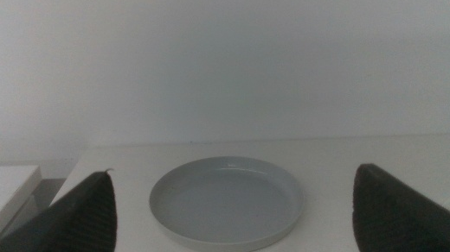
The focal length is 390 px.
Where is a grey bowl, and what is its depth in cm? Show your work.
Position in the image: (226, 200)
Endpoints: (150, 204), (303, 204)
Size in pixels = 303 − 150 = 153 px
Actual size ≈ 18.0 cm
Distance from the camera = focal length × actual size ÷ size in pixels = 390 × 18.0 ÷ 153 = 45.9 cm
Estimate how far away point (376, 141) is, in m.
0.637
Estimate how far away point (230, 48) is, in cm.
60.3
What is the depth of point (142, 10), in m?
0.579
